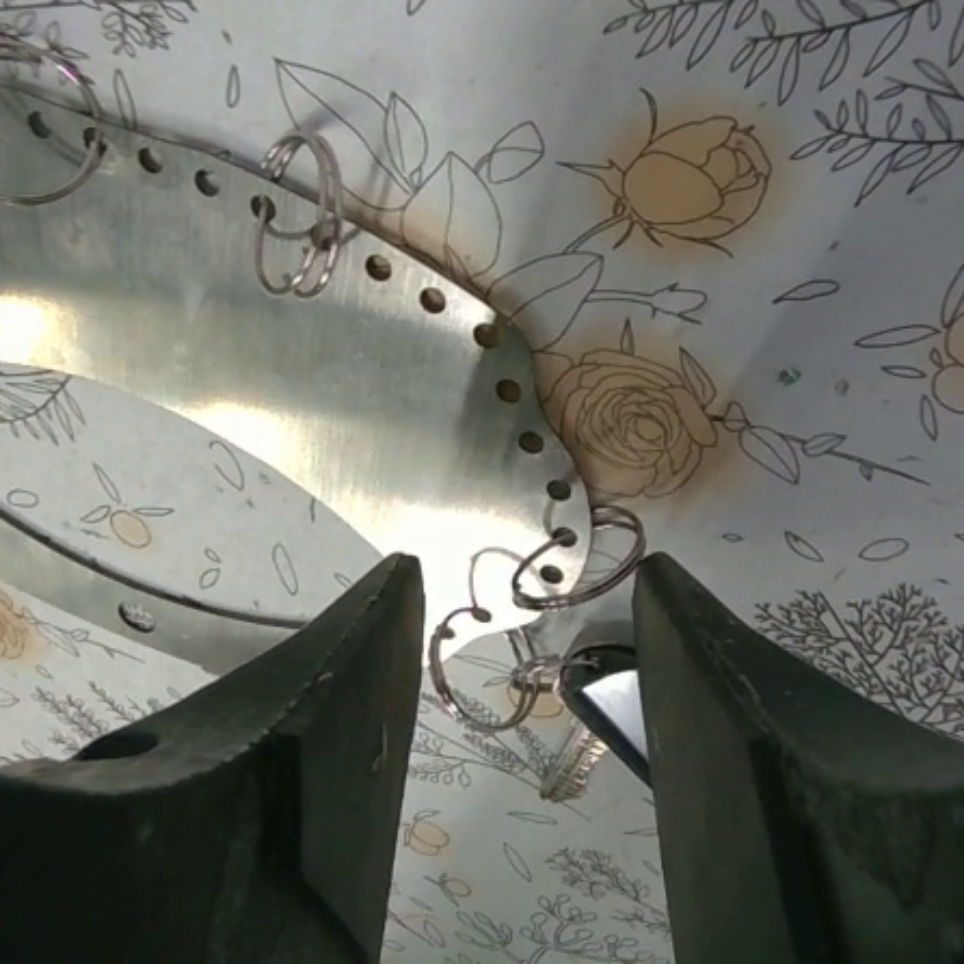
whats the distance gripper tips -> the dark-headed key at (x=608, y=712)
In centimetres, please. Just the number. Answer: 4.2
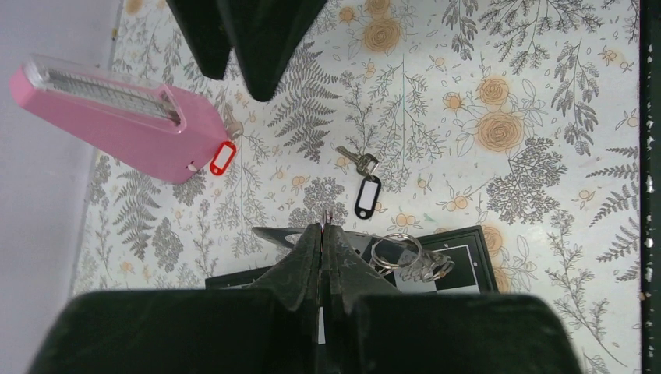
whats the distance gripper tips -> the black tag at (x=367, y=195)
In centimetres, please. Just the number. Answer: 21.7
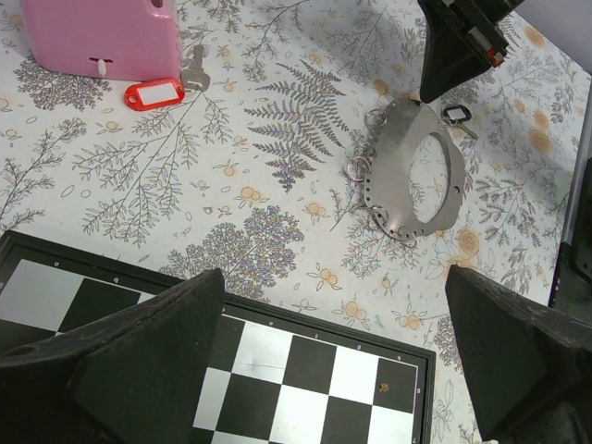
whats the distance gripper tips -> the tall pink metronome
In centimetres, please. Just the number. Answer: 27.8
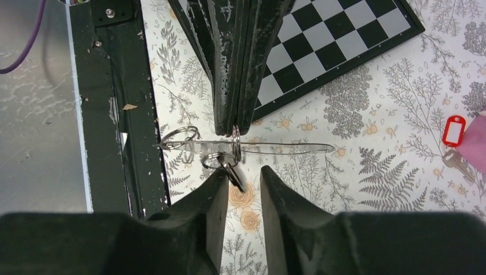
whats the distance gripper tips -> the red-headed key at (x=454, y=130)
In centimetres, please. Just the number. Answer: 37.5
